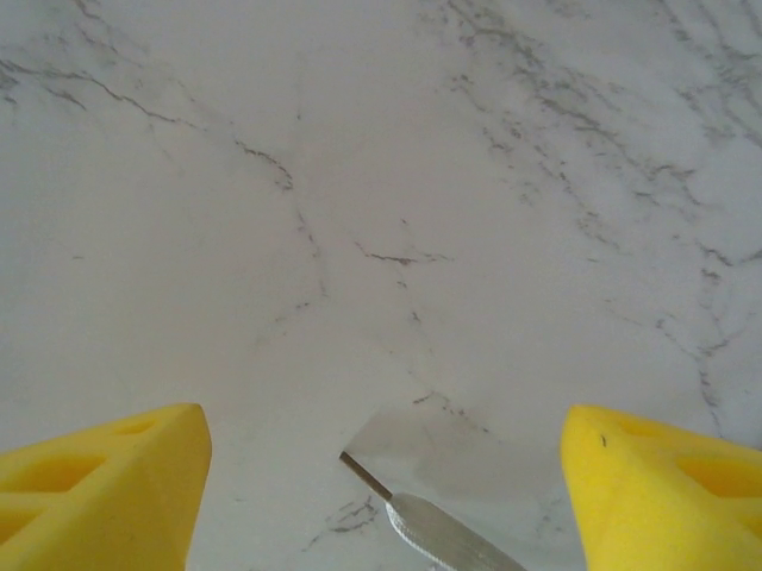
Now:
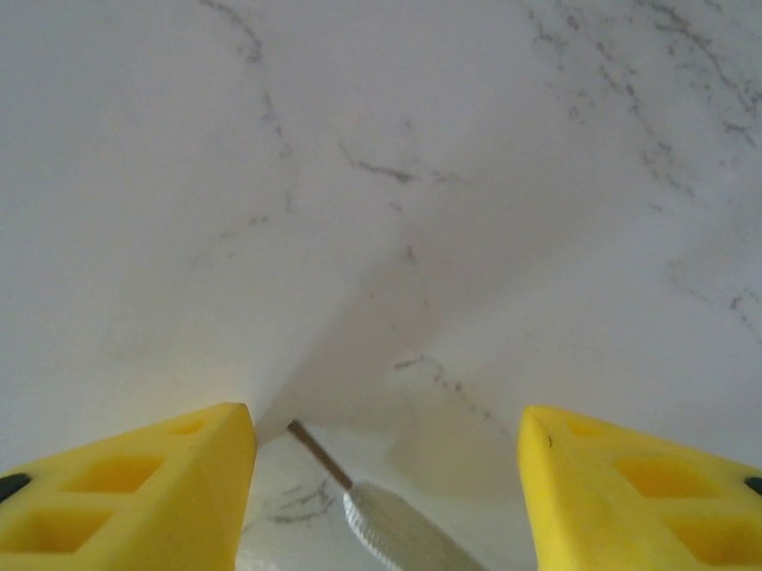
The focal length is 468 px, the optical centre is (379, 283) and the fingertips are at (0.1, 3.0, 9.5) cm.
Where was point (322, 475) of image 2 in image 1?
[367, 492]
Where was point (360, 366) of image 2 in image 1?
[387, 405]
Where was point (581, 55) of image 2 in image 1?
[524, 156]
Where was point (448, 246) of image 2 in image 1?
[443, 308]
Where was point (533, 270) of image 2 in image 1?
[510, 318]
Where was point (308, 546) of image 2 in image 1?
[363, 548]
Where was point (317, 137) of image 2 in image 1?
[339, 239]
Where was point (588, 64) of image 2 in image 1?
[530, 162]
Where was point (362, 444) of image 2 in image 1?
[395, 464]
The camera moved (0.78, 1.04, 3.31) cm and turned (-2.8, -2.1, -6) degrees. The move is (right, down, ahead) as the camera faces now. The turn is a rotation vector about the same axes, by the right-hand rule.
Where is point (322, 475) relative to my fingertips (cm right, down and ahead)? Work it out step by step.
In image 1: (367, 492)
Lens distortion: small
With the camera's turn undone = (367, 492) rotated by (2.8, 2.1, 6) degrees = (364, 464)
Shift in x = 364 − 322 = 42 px
Pixels from centre = 364 − 379 = -15 px
Depth = (focal length × move right − pixels from centre × move ahead) / shift = (468 × 0.78 − (-15) × 3.31) / 42 = (365.04 − (-49.65)) / 42 = 414.69 / 42 = 9.9 cm
Right of the camera = (x − centre x) × depth / focal length = (322 − 379) × 9.9 / 468 = -1.2 cm
Down from the camera = (y − centre y) × depth / focal length = (475 − 283) × 9.9 / 468 = 4.1 cm
Offset = (right, down, depth) − fingertips = (-1.2, 4.1, 9.9) − (0.1, 3.0, 9.5) = (-1.3, 1.1, 0.4) cm
Between the fingers? maybe
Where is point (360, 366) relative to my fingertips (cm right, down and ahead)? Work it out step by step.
In image 1: (387, 405)
Lens distortion: small
With the camera's turn undone = (387, 405) rotated by (2.8, 2.1, 6) degrees = (392, 382)
Shift in x = 392 − 360 = 32 px
Pixels from centre = 392 − 379 = 13 px
Depth = (focal length × move right − pixels from centre × move ahead) / shift = (468 × 0.78 − 13 × 3.31) / 32 = (365.04 − 43.03) / 32 = 322.01 / 32 = 10.1 cm
Right of the camera = (x − centre x) × depth / focal length = (360 − 379) × 10.1 / 468 = -0.4 cm
Down from the camera = (y − centre y) × depth / focal length = (366 − 283) × 10.1 / 468 = 1.8 cm
Offset = (right, down, depth) − fingertips = (-0.4, 1.8, 10.1) − (0.1, 3.0, 9.5) = (-0.5, -1.2, 0.6) cm
Between the fingers? maybe
